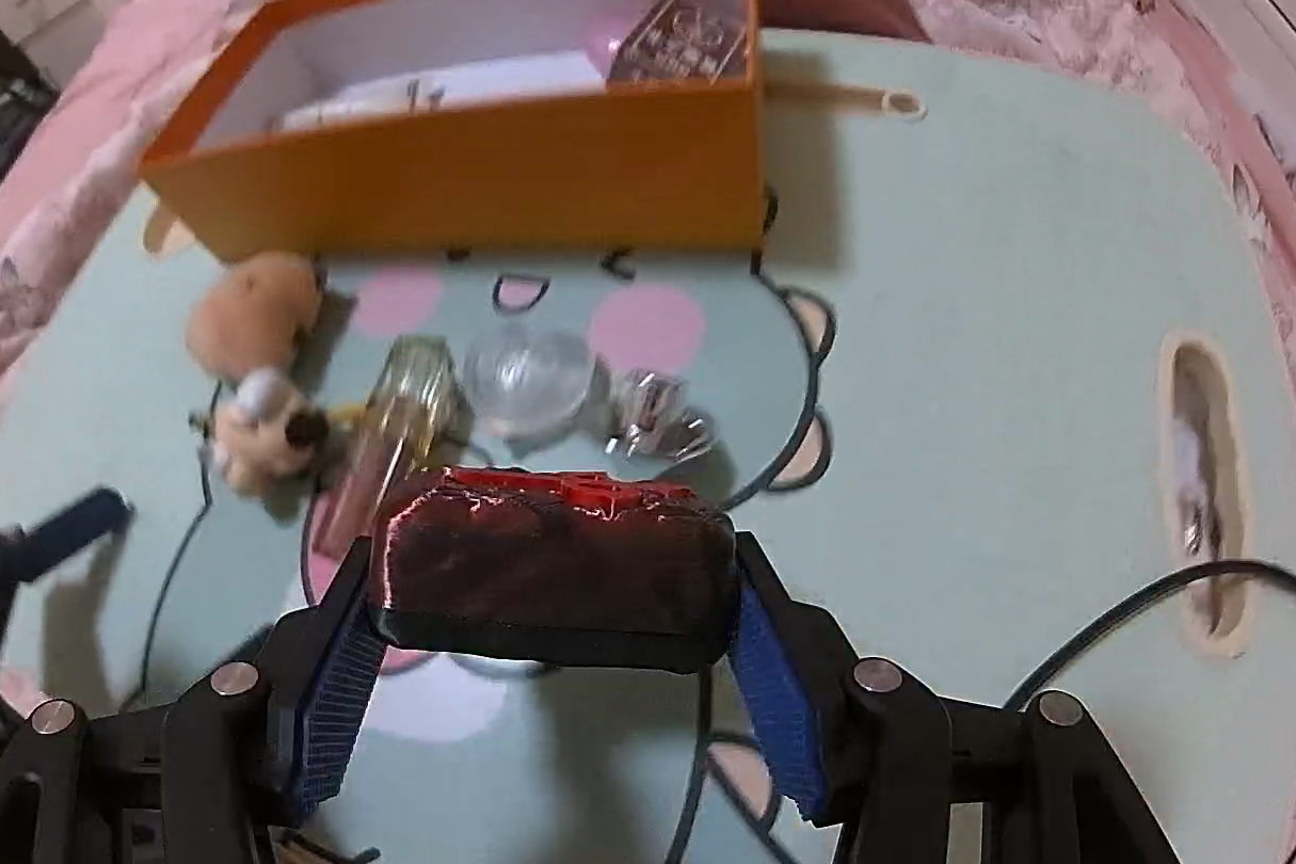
In the frame, the brown patterned box at <677, 42> relative to the orange container at <469, 186> is on the right.
Shifting the dark red block at <555, 571> onto where the brown patterned box at <677, 42> is means going, along the camera's axes, 1.8 in to the right, 6.2 in up and 4.7 in forward.
In distance from the camera, the dark red block at <555, 571> compared with the orange container at <469, 186> is closer.
In this shot, the vertical image direction of the dark red block at <555, 571> with respect to the orange container at <469, 186> is down.
